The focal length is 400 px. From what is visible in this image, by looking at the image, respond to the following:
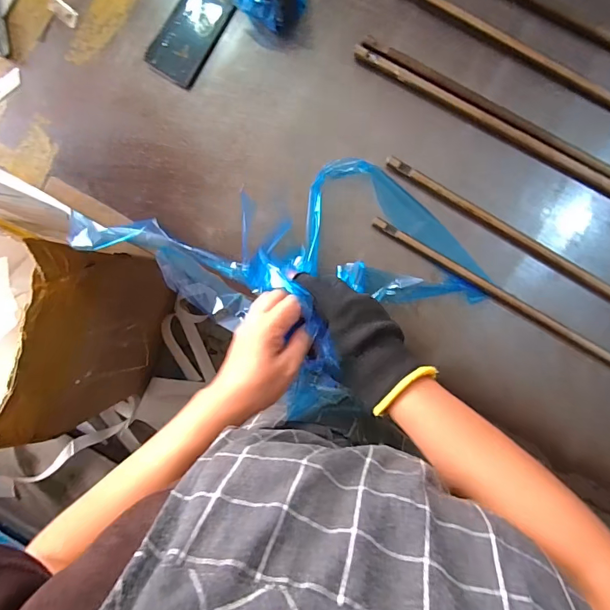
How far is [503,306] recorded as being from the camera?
0.446 m

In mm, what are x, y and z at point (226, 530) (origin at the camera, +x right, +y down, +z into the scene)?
(-38, 110, 204)

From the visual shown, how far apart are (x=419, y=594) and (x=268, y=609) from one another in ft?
0.232

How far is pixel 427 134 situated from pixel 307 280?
0.743ft

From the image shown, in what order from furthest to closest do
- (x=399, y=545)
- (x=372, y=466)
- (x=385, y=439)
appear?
(x=385, y=439)
(x=372, y=466)
(x=399, y=545)

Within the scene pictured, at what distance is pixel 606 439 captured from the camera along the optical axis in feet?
1.490

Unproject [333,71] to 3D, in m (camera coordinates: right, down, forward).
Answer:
(0.034, -0.278, 0.452)

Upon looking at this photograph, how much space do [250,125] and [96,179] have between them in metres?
0.197

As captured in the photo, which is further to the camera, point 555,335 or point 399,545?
point 555,335

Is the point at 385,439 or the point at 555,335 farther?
the point at 555,335

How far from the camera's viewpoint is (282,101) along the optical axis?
0.459m

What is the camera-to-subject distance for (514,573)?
208 mm

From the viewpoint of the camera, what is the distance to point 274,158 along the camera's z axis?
0.461m

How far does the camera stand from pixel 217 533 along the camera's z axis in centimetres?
20.4

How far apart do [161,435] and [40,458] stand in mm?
1005

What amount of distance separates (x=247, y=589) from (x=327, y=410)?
0.904ft

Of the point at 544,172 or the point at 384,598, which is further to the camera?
the point at 544,172

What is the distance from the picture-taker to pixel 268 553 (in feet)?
0.648

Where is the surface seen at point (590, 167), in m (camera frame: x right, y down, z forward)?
(0.320, -0.155, 0.429)

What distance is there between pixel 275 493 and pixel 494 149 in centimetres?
41.9

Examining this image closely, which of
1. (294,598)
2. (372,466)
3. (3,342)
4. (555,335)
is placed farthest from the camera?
(3,342)

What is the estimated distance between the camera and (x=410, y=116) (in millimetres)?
439

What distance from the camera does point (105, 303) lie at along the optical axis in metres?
0.853
